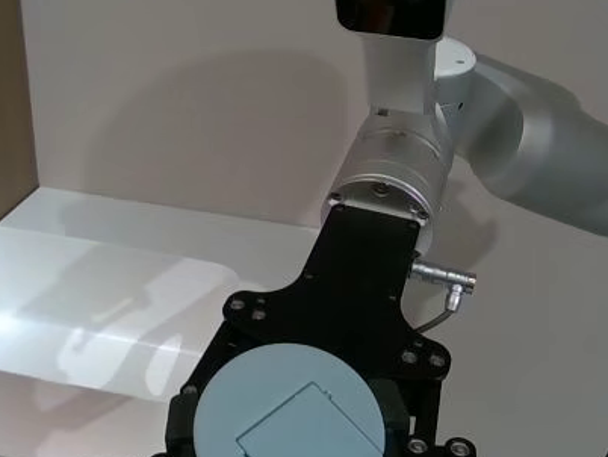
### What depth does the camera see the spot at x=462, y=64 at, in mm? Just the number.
353

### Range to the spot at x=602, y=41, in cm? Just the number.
78.3

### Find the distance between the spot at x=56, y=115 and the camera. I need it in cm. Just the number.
88.0

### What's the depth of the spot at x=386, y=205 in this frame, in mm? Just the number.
290

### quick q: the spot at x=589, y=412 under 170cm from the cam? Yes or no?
yes

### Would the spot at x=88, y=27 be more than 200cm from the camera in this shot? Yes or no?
no

